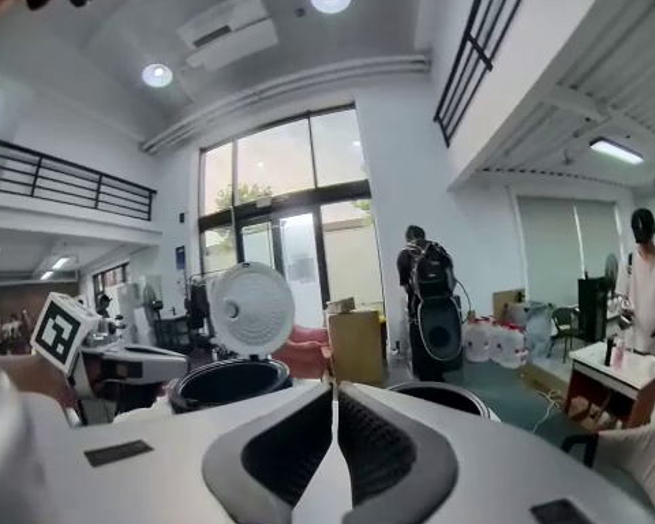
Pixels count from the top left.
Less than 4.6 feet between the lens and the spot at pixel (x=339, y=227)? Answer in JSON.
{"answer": false}
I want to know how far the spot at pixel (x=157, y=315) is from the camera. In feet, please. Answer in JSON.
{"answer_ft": 10}
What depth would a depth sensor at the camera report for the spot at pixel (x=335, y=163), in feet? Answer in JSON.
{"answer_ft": 12}
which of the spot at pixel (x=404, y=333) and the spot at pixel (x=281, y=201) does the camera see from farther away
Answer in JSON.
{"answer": "spot at pixel (x=281, y=201)"}
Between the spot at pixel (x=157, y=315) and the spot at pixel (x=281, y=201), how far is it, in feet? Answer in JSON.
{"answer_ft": 10}
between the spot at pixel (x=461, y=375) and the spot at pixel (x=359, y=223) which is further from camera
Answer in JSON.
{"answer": "spot at pixel (x=359, y=223)"}
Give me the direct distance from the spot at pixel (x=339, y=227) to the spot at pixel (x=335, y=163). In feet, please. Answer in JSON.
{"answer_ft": 4}
